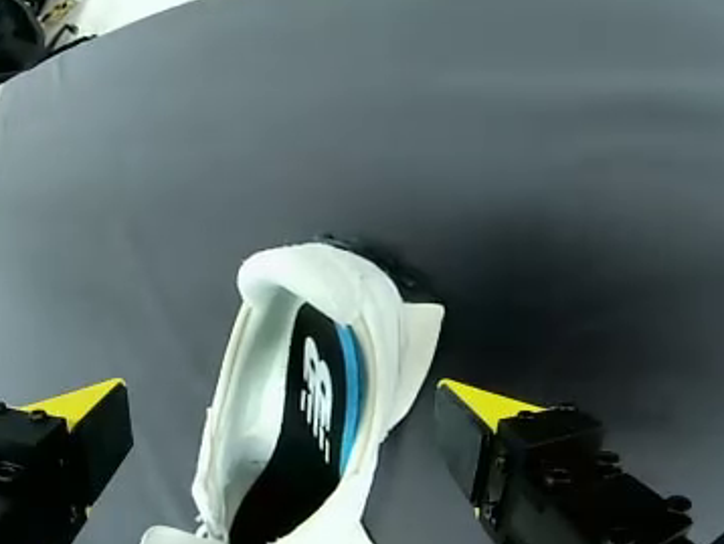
### How much more depth does the spot at (25, 158) have than the spot at (79, 191), in inches?
~2.5 in.

### Would you say the spot at (338, 389) lies more than 4 in from where the camera is?
Yes.

### For the spot at (409, 286) and the spot at (53, 130), which is farther from the camera?
The spot at (53, 130).

### Let me know the depth of the spot at (87, 160). Use inches.
~15.0 in.

### how far is the spot at (338, 389) from the spot at (100, 164) in real life
Use inches.
~14.1 in.

### Is distance camera to the spot at (100, 164) smaller than 23 in?
Yes.

### how far is it the spot at (409, 286) to the spot at (79, 191)
Use inches.
~14.2 in.

